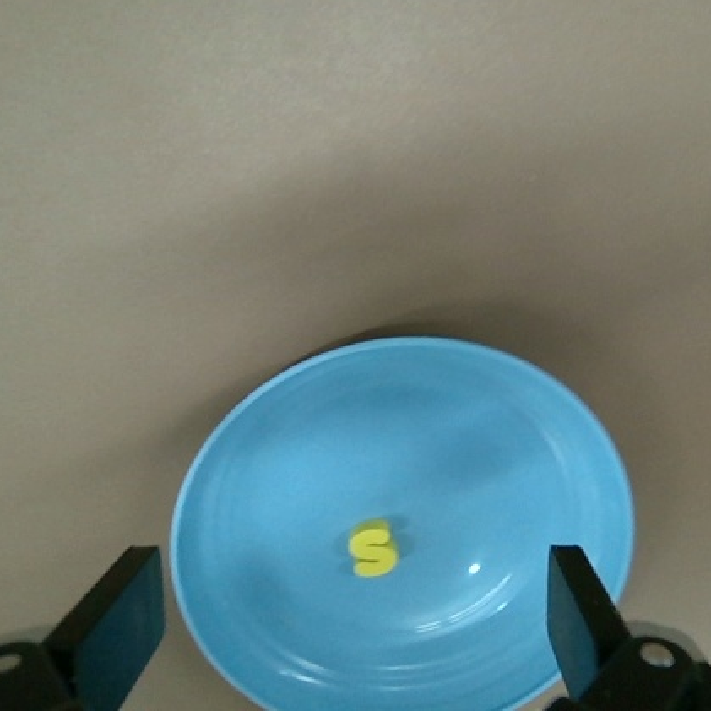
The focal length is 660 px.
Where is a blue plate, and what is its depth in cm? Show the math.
Pixel: (445, 439)
Opposite edges: (173, 524), (632, 524)
Size in the image = 632 - 173 = 459 px
Physical size: about 19.2 cm
Depth = focal length * physical size / size in the image = 660 * 19.2 / 459 = 27.6 cm
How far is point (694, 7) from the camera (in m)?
0.252
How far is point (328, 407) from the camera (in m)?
0.274
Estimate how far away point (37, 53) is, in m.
0.239
